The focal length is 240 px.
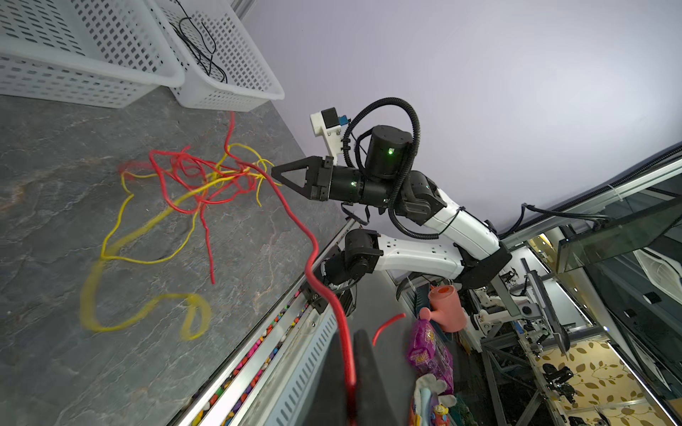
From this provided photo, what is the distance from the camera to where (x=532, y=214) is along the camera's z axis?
2.227ft

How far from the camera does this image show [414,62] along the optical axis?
0.68 metres

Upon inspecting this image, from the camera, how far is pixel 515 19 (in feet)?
1.93

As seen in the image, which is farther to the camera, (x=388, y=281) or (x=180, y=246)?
(x=388, y=281)

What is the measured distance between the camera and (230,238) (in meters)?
0.41

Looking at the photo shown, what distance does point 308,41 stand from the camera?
2.446ft

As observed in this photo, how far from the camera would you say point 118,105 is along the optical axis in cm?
34.8

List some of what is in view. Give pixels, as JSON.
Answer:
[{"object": "red cable", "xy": [313, 240]}]

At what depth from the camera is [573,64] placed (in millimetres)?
578

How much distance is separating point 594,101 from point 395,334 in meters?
0.75

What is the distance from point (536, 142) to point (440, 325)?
23.58 inches

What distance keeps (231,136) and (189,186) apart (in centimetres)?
18.4

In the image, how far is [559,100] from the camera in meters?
0.60

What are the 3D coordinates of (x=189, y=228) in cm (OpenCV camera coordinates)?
(-23.8, 2.6, 36.4)

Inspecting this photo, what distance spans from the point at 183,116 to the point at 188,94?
4.4 cm

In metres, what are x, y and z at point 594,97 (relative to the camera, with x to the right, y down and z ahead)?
(0.603, -0.256, 0.582)

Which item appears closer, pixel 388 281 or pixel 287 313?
pixel 287 313

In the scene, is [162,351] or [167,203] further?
[167,203]
